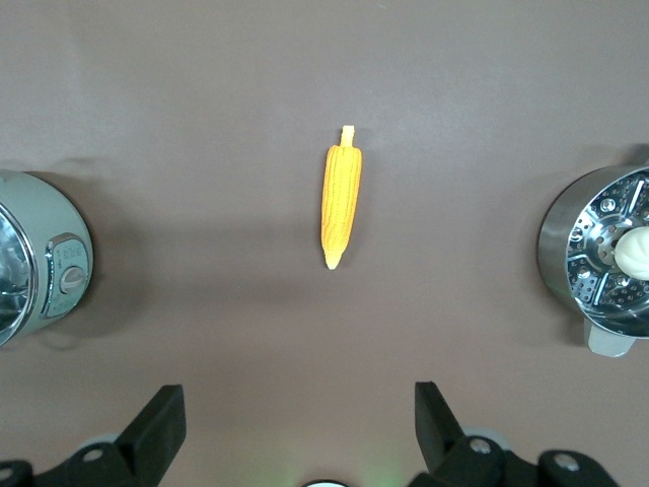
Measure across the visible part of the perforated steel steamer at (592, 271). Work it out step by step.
True size ≈ 26.1 cm
Endpoints: (592, 170), (592, 351)
Apparent size = 351 - 170 = 181 px
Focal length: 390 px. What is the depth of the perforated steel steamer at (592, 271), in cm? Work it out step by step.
Distance = focal length × true size / apparent size = 390 × 26.1 / 181 = 56.2 cm
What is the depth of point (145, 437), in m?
0.116
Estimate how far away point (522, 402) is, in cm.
64.8
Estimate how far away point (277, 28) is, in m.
0.553
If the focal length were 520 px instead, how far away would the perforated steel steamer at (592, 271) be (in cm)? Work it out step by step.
Distance = focal length × true size / apparent size = 520 × 26.1 / 181 = 75.0 cm
